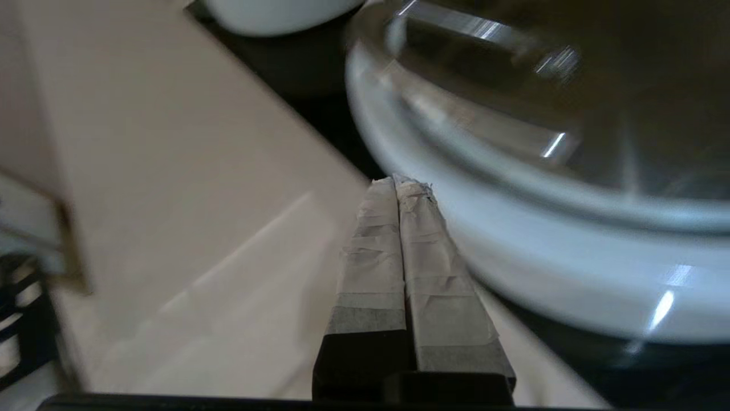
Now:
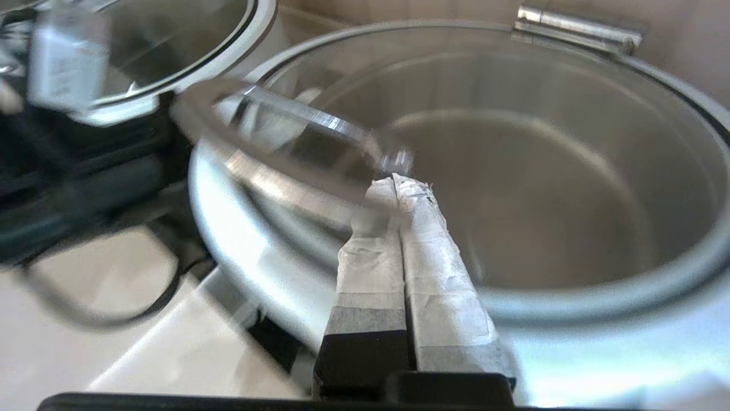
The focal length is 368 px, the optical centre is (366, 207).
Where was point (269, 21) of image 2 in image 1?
out of view
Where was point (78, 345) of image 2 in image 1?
[188, 190]
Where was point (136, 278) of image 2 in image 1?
[240, 136]
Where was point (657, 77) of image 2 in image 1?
out of view
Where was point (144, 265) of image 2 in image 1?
[247, 125]
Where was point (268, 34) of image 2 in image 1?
out of view
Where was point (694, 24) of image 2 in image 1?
out of view
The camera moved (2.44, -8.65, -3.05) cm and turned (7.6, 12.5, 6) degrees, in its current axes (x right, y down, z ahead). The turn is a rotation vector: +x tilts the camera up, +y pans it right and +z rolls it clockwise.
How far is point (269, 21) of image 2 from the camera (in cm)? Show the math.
In image 1: out of view, so can't triangulate
Depth by eye ≈ 45.0 cm
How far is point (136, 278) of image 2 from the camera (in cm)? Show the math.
In image 1: (240, 136)
Lens distortion: small
Corrected for the turn = (240, 136) rotated by (-7.6, -12.5, -6) degrees = (139, 200)
Shift in y = 200 - 278 = -78 px
Pixels from centre = 200 - 207 = -7 px
Depth = (focal length × move down - pixels from centre × move ahead) / shift = (368 × (-8.65) - (-7) × (-3.05)) / (-78) = (-3183.2 - 21.35) / (-78) = -3204.55 / (-78) = 41.1 cm
